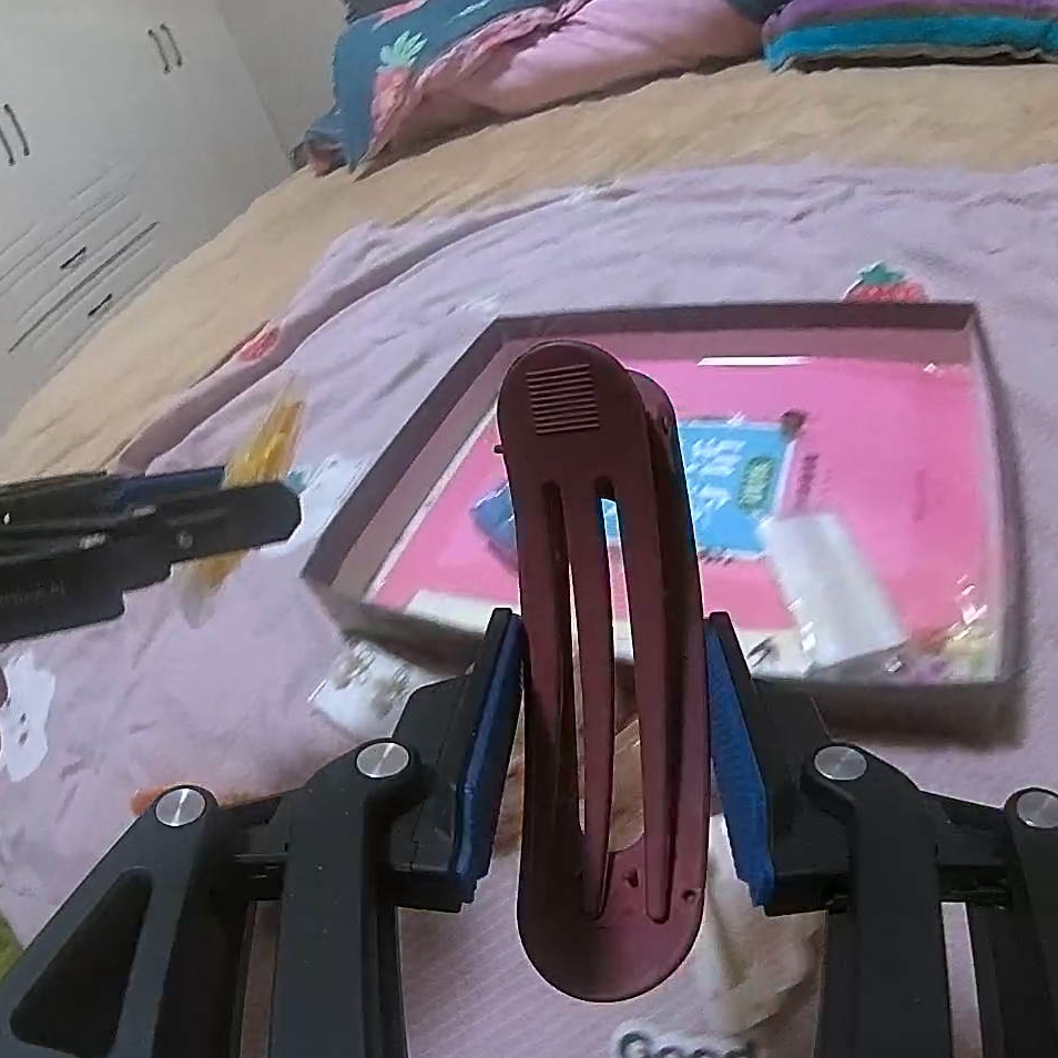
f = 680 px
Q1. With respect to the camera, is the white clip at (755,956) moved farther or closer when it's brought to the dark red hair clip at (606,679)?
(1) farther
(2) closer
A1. (2)

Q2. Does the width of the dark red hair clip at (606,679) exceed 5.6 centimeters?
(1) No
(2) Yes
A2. (1)

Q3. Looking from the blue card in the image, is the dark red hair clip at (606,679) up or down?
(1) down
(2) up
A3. (1)

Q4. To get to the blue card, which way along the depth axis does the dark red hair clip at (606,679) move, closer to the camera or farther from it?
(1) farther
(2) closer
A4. (1)

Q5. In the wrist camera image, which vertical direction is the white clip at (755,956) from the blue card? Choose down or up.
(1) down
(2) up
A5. (1)

